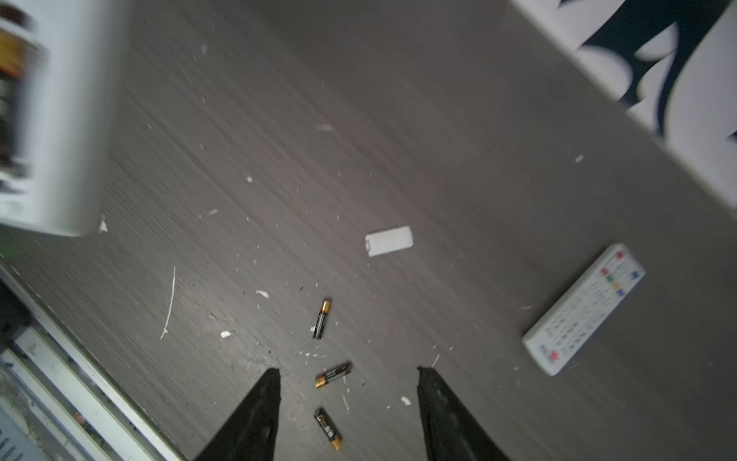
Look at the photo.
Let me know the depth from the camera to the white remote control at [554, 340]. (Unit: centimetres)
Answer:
31.2cm
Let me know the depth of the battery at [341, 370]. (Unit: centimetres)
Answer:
30.7cm
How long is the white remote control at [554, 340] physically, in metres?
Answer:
0.187m
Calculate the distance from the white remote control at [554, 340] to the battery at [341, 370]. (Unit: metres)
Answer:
0.259m
